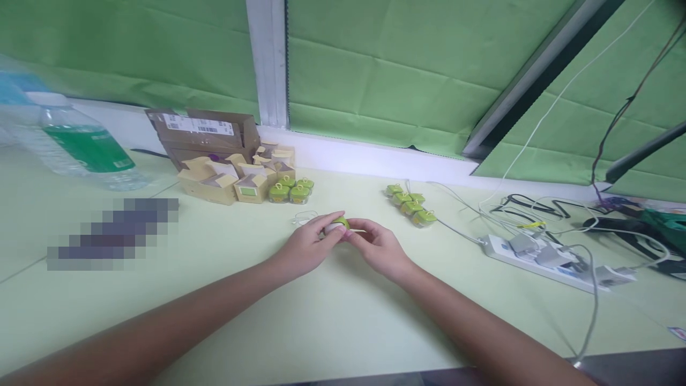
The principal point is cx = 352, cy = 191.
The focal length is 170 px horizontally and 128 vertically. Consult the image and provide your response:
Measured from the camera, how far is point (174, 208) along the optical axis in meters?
0.381

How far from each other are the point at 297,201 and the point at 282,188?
0.056 meters

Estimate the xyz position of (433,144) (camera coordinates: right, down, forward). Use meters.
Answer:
(0.342, -0.264, 0.724)

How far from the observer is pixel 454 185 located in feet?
2.444

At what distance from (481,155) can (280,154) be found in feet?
2.697

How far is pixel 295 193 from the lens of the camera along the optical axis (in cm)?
42.9

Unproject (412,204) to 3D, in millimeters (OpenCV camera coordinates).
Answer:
(163, 47, 466)

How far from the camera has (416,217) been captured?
442 millimetres

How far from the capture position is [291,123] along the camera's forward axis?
604 mm

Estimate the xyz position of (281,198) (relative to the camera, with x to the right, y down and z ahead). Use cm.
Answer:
(-17.5, 2.4, 42.4)

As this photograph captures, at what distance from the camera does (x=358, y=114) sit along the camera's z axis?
60.1 cm

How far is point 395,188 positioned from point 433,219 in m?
0.165

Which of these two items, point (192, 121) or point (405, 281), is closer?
point (405, 281)

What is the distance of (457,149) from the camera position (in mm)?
729

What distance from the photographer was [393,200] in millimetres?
516

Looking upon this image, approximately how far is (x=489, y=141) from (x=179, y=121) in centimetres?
98.5

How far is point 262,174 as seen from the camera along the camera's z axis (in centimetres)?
40.3

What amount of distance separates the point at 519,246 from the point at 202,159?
755 millimetres

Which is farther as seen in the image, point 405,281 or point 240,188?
point 240,188

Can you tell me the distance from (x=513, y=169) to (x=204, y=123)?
1082 millimetres
